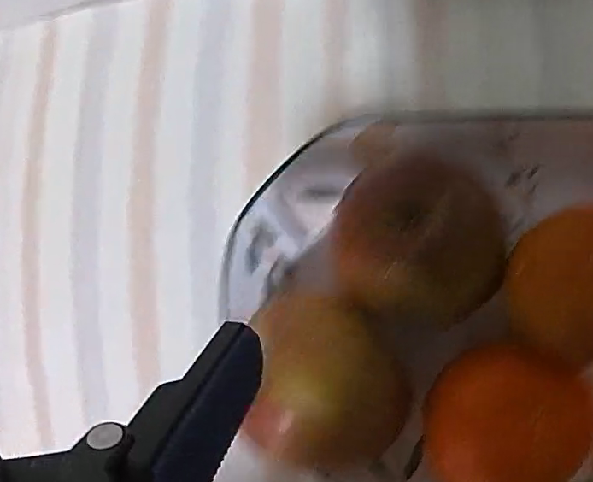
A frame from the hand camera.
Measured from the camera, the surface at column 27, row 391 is 26.5 cm away.
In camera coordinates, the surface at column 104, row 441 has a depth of 8.2 cm.
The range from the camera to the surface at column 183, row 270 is 24.5 cm.
